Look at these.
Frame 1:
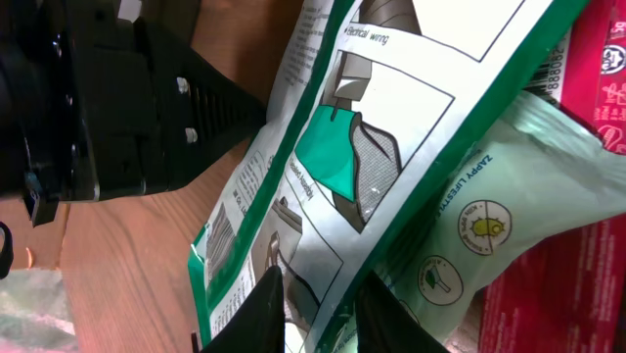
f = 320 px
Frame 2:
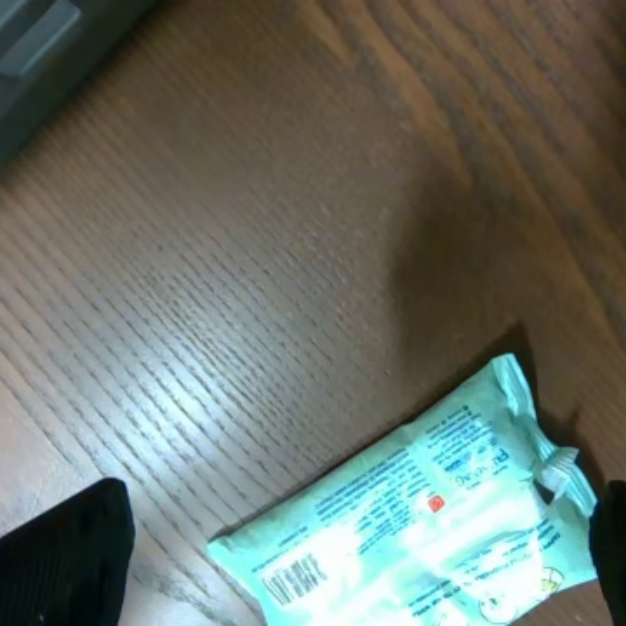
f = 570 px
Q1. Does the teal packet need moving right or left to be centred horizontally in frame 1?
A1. left

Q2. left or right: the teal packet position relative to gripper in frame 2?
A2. right

